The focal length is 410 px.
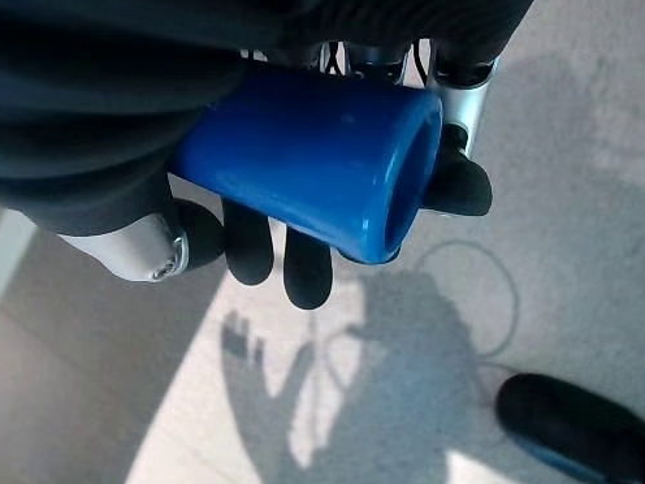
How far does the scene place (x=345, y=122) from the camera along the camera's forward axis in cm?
7.9

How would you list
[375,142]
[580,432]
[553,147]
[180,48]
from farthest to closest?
[553,147], [580,432], [375,142], [180,48]

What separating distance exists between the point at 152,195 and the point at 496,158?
0.400m

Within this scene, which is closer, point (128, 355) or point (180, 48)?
point (180, 48)

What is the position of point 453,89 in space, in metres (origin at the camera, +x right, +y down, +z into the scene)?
(0.037, -0.043, 0.118)

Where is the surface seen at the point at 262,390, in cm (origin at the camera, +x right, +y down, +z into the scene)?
(-6.1, 15.1, 41.0)

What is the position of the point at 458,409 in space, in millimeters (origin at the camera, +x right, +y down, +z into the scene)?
(127, 156, 380)

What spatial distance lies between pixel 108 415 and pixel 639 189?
58.2 cm

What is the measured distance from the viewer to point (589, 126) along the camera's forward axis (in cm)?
40.0

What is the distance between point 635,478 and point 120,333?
497mm

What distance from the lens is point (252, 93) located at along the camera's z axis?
0.084m

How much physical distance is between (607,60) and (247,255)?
44.8 centimetres

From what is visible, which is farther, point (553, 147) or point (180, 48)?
point (553, 147)

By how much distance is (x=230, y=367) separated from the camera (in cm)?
41.9

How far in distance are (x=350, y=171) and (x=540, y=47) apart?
1.460 feet

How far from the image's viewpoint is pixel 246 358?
417mm

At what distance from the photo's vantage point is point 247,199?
0.093 meters

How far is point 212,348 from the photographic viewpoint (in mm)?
426

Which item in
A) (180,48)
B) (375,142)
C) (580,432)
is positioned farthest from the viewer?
(580,432)

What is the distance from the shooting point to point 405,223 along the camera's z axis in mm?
96

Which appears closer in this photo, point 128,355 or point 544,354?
point 544,354

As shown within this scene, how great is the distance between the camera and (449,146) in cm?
11.9

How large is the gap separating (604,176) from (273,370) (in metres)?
0.367
